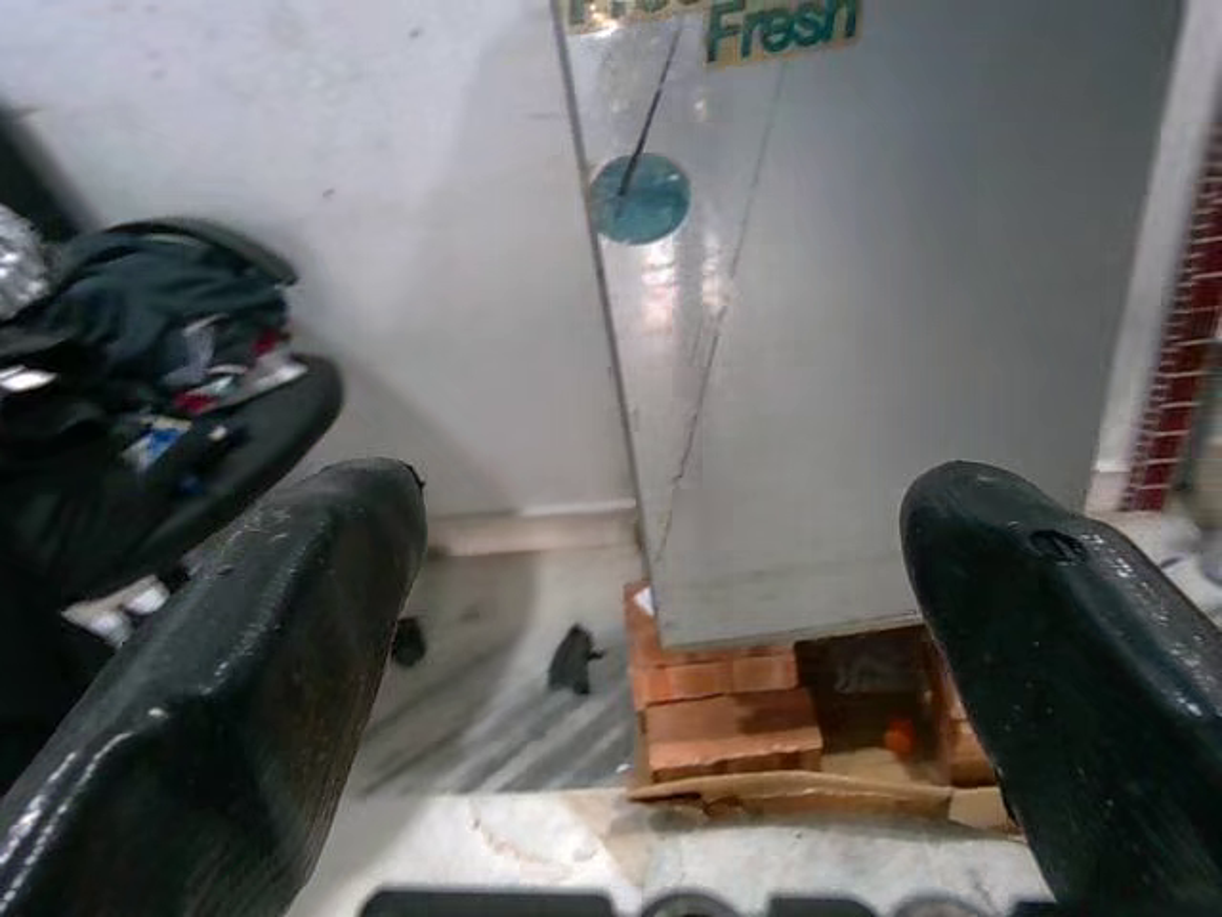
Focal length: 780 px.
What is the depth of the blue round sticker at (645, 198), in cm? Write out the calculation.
True span ≈ 7.5 cm
Endpoints: (592, 198), (690, 198)
Span in pixels = 690 − 592 = 98 px
Distance = focal length × true span / span in pixels = 780 × 7.5 / 98 = 59.7 cm
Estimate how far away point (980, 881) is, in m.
0.818
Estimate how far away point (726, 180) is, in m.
0.594
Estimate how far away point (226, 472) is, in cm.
86.6
